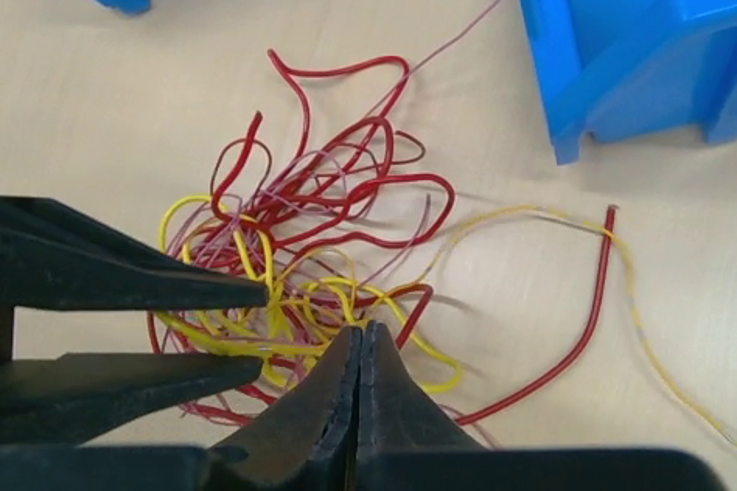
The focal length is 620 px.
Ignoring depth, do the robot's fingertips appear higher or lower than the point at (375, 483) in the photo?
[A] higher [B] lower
[A] higher

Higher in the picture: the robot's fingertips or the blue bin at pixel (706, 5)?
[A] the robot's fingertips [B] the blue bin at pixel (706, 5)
[B] the blue bin at pixel (706, 5)

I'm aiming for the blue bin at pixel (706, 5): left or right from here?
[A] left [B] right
[B] right

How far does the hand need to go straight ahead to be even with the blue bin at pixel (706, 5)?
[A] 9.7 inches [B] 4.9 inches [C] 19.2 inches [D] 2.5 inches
[D] 2.5 inches

